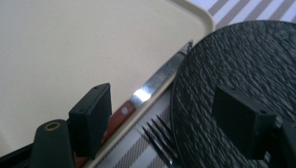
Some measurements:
What's the distance from my viewpoint to the spot at column 182, row 8? [cm] No need to be exact.
Answer: 21
What's the camera's distance to the dark plate at pixel column 245, row 78? [cm] No need to be exact.
Answer: 15
Find the real distance, not the image one, between the dark plate at pixel column 245, row 78 and the spot at column 283, row 22. [cm] No need to be exact.
Answer: 8
Report the depth value at the spot at column 221, row 72. [cm] No need to be exact.
Answer: 15
Which sits closer to the camera, the spot at column 42, row 117 or the spot at column 185, row 150, in this frame?
Answer: spot at column 185, row 150
Guess how far the spot at column 289, row 105 is from the lens. [cm] No need to be exact.
Answer: 14
Between the spot at column 289, row 105 and the spot at column 221, row 72, what's the distance? [cm] No need to be exact.
Answer: 7
Now determine: the spot at column 283, row 22 or the spot at column 46, row 50, which is farther from the camera?
Answer: spot at column 46, row 50
